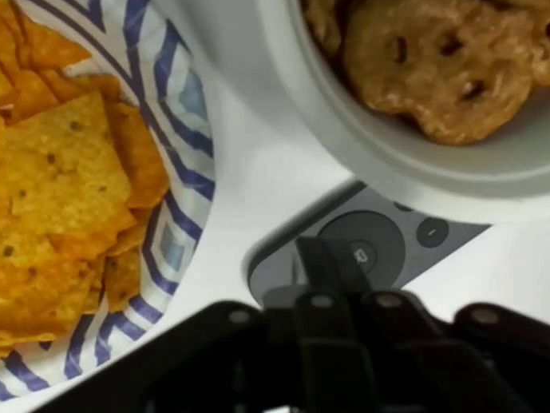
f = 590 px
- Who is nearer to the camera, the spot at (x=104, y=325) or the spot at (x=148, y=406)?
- The spot at (x=148, y=406).
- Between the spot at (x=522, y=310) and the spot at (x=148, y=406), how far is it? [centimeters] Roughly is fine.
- 21 centimeters.
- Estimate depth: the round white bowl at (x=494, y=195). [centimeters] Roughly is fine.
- 18 centimeters.
